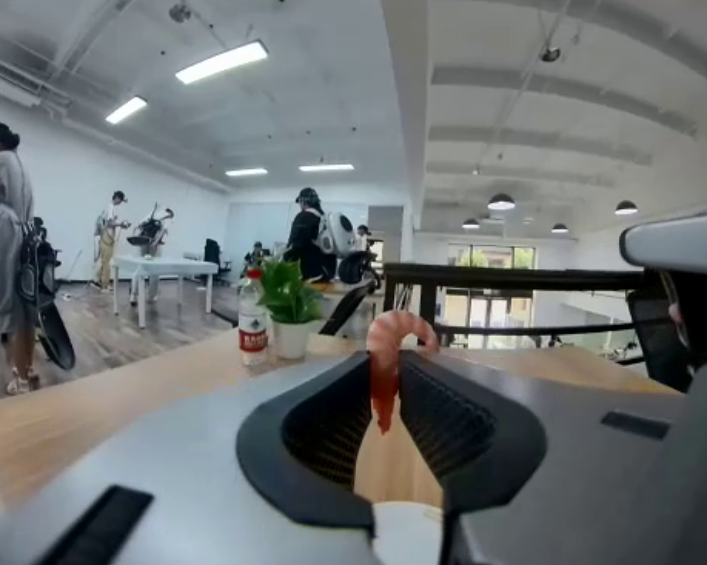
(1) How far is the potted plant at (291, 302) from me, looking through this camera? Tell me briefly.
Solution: Close to 0.56 metres.
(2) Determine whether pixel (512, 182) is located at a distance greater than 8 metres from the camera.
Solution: no
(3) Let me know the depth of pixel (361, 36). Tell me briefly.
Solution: I'd say 1.82 metres.
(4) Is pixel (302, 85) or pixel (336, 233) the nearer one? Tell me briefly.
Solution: Pixel (336, 233) is closer to the camera.
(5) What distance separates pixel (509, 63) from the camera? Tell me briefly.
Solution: 1.83 metres, roughly.
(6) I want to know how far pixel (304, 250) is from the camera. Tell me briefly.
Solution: Depth: 1.99 metres.
